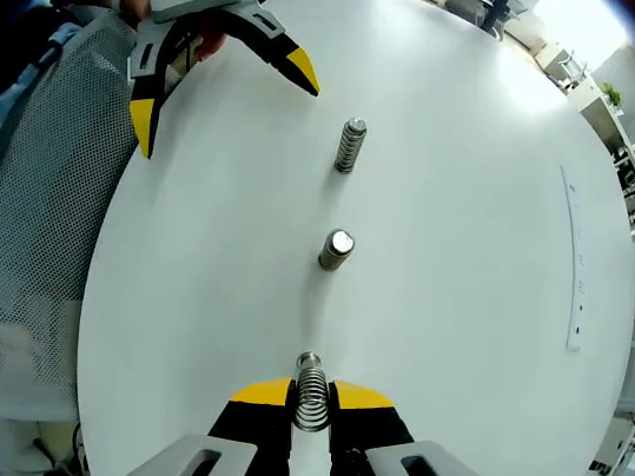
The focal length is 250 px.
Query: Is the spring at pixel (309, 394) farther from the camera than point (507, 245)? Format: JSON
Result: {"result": false}
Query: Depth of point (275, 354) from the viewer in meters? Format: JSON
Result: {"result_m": 0.166}
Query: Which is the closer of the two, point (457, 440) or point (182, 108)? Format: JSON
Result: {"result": "point (457, 440)"}
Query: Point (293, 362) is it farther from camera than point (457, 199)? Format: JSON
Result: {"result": false}
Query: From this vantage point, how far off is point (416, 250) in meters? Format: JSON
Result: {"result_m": 0.195}
